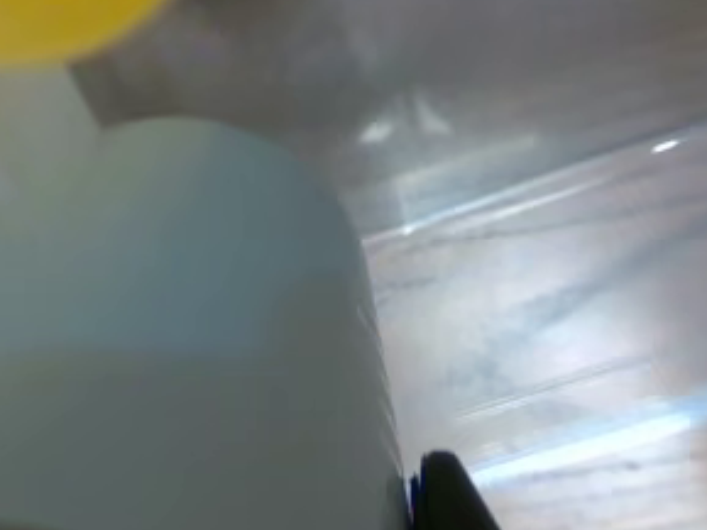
The distance from the camera to point (x=424, y=42) is 20.9 cm.
Point (x=468, y=321) is at a depth of 24.4 cm.
The camera sees point (x=529, y=81) at a depth of 21.2 cm.
The camera is separated from point (x=346, y=86) by 21.6 cm.
Point (x=544, y=142) has a depth from the camera of 21.9 cm.
The camera is separated from point (x=495, y=133) by 21.9 cm.
